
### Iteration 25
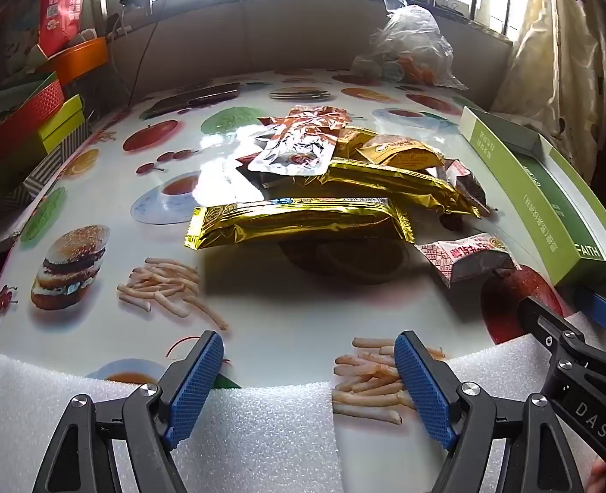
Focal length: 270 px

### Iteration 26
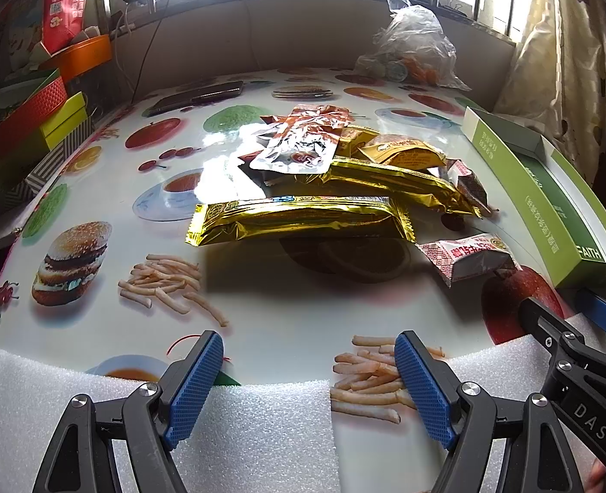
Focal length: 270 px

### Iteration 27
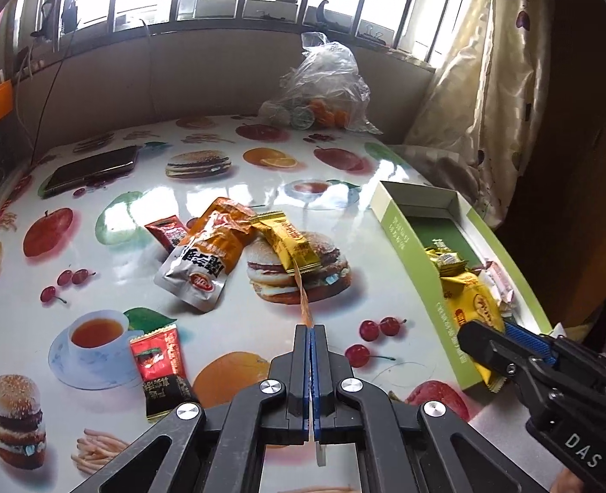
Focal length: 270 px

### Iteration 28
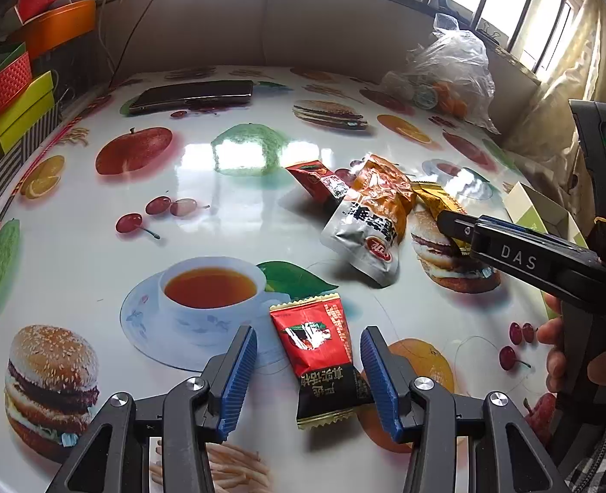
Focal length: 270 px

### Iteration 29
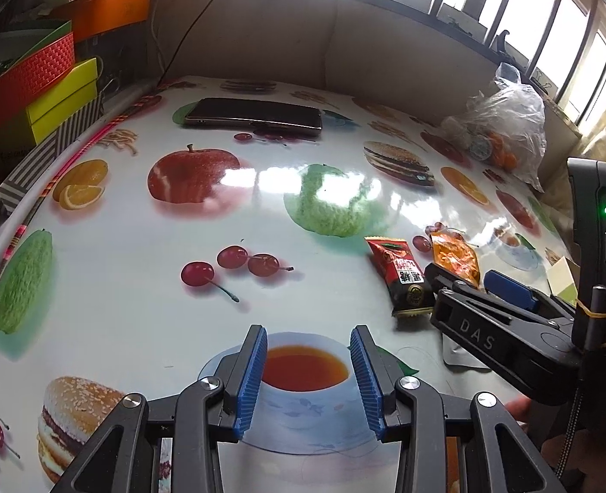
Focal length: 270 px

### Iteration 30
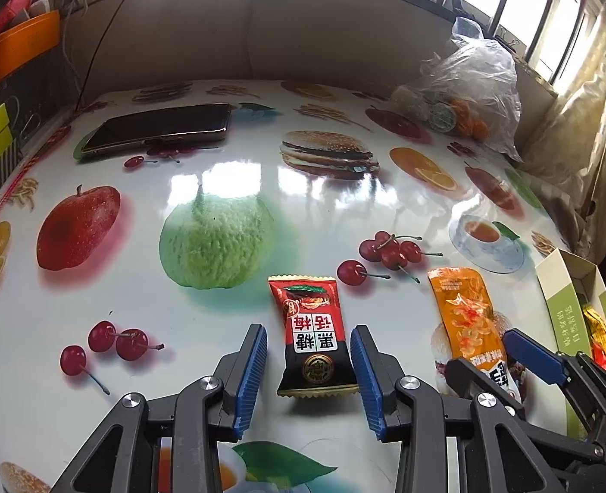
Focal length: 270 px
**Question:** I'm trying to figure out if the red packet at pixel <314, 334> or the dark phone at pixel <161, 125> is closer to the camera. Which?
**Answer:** the red packet

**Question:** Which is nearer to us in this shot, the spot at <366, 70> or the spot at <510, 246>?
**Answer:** The closer one is the spot at <510, 246>.

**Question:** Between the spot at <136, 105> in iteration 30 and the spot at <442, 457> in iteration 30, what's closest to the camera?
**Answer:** The spot at <442, 457> in iteration 30 is the nearer one.

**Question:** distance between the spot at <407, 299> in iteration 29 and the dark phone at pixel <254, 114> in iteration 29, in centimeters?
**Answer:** Somewhere around 26.2 centimeters.

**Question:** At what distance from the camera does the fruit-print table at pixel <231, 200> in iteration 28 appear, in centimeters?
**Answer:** 18.1 centimeters or so.

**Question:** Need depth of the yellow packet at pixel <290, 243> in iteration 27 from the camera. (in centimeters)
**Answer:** Maybe 22.9 centimeters.

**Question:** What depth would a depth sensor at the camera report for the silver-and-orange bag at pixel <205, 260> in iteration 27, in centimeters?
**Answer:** It's roughly 20.6 centimeters from the lens.

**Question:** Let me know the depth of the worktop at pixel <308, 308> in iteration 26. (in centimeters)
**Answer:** 13.0 centimeters from the camera.

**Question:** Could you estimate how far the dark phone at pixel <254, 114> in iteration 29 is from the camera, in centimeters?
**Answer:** The camera is 28.5 centimeters from the dark phone at pixel <254, 114> in iteration 29.

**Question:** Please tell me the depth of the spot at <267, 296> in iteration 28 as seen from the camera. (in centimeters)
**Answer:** About 14.1 centimeters.

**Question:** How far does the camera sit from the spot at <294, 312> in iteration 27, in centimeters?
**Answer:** I'd say 20.3 centimeters.

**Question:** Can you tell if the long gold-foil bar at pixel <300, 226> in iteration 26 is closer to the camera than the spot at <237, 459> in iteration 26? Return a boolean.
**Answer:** False

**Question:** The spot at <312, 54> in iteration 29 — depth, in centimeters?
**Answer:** Its depth is about 39.7 centimeters.

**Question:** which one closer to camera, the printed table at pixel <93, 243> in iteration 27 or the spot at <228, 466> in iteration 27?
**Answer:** The spot at <228, 466> in iteration 27 is closer.

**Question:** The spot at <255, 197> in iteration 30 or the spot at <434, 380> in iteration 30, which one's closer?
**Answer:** The spot at <434, 380> in iteration 30 is in front.

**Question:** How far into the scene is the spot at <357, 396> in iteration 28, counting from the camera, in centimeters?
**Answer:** It's about 10.4 centimeters away.

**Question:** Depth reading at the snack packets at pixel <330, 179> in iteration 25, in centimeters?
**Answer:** Close to 17.3 centimeters.

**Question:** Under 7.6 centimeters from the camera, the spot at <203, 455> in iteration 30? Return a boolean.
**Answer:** True

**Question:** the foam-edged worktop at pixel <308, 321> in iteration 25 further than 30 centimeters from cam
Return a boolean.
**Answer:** False

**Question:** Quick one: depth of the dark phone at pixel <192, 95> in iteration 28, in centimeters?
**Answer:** I'd say 27.5 centimeters.

